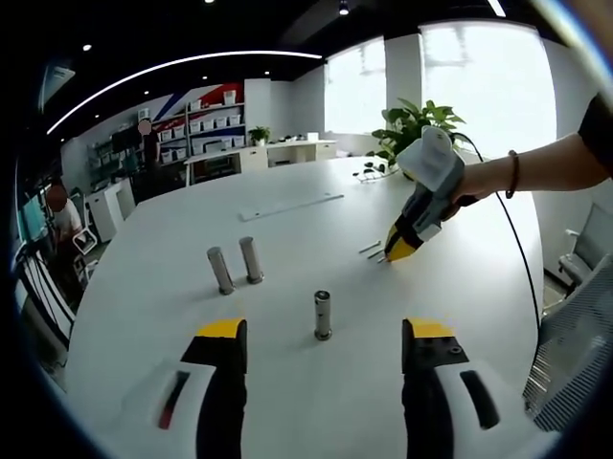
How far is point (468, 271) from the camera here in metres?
0.27

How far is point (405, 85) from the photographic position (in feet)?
6.68

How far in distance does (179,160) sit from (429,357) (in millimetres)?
5379

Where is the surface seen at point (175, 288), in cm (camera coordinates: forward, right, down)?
(24.7, -22.2, 8.5)

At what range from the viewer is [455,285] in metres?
0.25

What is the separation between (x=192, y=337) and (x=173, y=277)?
0.14 meters

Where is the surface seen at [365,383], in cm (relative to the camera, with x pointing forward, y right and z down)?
(14.4, 4.1, 13.7)

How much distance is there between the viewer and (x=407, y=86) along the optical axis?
6.629 ft

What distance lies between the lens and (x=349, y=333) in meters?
0.20

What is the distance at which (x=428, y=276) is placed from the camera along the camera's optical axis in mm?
269

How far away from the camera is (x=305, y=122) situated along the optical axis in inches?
186.55

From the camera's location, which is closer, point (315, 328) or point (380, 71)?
point (315, 328)

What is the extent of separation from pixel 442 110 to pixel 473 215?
0.43 meters

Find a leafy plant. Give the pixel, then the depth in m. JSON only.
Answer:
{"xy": [416, 128], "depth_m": 0.650}

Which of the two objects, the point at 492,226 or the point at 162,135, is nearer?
the point at 492,226

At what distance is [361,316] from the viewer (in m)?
0.22

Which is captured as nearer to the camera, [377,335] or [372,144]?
[377,335]

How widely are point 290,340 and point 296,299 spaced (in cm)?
6.1
